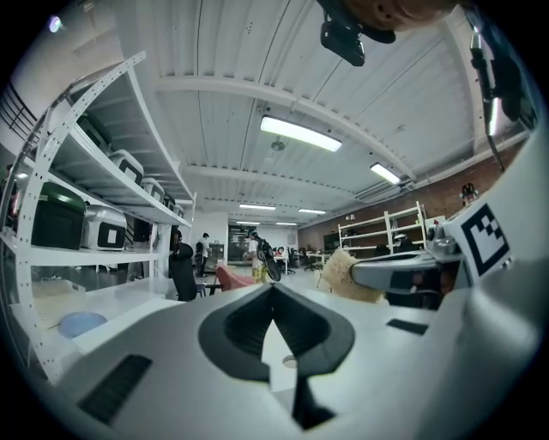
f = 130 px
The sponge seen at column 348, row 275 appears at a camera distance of 15.4 centimetres.
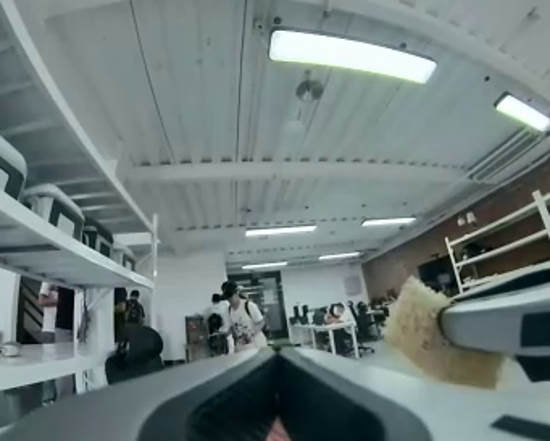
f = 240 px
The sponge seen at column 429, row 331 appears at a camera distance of 14.1 centimetres.
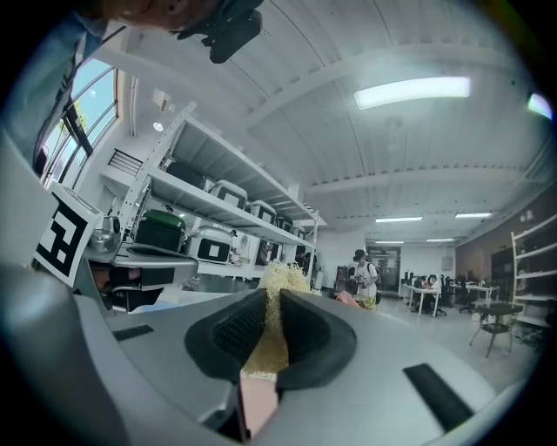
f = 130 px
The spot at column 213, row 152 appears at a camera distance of 93.5 centimetres.
